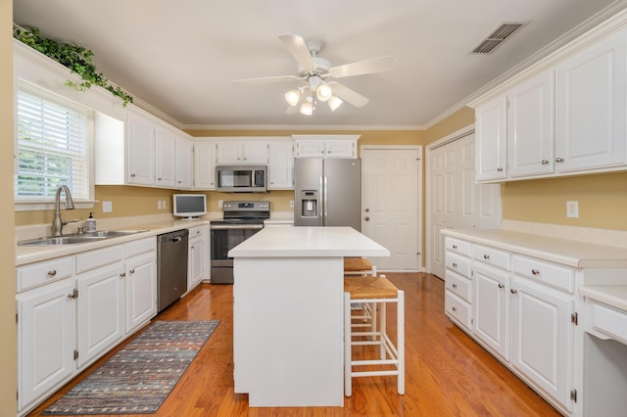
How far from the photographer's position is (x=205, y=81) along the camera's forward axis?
3.04 m

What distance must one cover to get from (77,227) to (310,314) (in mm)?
2343

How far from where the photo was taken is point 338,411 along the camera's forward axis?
62.8 inches

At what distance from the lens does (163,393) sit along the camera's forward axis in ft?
5.82

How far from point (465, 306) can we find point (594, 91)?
175 cm

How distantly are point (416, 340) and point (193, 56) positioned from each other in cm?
317

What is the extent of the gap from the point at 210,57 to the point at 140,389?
8.55 feet

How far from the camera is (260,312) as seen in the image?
1.64 metres

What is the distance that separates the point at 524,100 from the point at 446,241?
1350mm

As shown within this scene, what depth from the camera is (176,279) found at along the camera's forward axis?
129 inches

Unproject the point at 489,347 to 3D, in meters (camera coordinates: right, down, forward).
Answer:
(1.34, 1.06, 2.16)

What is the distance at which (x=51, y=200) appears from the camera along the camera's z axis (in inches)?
89.0

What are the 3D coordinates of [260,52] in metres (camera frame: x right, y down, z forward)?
(-0.46, -1.34, 2.44)

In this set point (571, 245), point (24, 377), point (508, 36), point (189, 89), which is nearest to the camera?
point (24, 377)

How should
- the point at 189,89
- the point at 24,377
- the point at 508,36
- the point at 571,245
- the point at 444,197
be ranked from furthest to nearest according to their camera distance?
the point at 444,197 → the point at 189,89 → the point at 508,36 → the point at 571,245 → the point at 24,377

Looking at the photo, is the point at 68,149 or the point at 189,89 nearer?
the point at 68,149

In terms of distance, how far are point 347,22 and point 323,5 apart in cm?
24

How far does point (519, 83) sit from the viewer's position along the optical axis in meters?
2.20

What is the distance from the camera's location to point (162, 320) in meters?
2.85

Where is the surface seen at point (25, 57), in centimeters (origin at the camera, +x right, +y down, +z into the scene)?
(-180, -95, 178)

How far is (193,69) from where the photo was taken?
2754 mm

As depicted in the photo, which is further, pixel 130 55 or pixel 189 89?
pixel 189 89

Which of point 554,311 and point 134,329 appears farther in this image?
point 134,329
